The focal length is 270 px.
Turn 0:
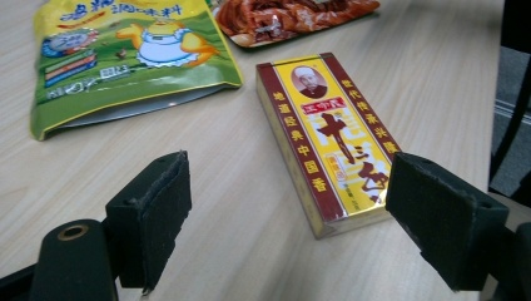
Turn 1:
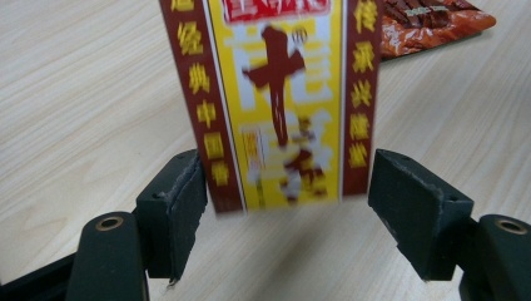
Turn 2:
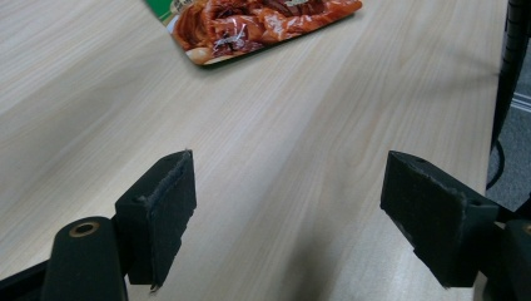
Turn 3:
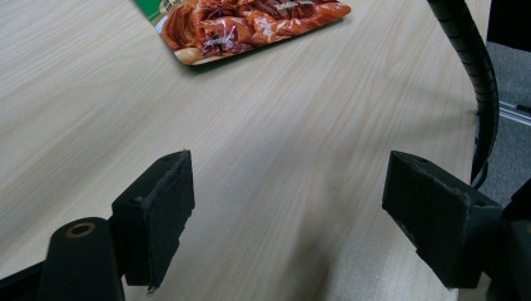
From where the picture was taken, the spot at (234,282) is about 123 millimetres away.
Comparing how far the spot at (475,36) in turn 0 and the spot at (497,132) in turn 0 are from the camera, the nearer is the spot at (475,36) in turn 0.
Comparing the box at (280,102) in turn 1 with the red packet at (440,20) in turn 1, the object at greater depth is the red packet.
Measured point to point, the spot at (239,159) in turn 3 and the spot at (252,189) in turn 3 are 20 millimetres apart.
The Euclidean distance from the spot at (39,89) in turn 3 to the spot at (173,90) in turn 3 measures 93 millimetres.
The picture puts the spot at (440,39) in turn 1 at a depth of 207 millimetres.
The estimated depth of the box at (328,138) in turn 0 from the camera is 153 millimetres.
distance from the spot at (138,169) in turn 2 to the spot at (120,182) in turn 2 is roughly 11 millimetres
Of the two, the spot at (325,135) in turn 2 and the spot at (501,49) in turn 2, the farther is the spot at (501,49) in turn 2.
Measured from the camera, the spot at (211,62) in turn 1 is 70 millimetres away.
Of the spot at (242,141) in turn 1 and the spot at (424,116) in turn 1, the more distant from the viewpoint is the spot at (424,116) in turn 1.
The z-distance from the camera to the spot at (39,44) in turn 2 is 226 millimetres.
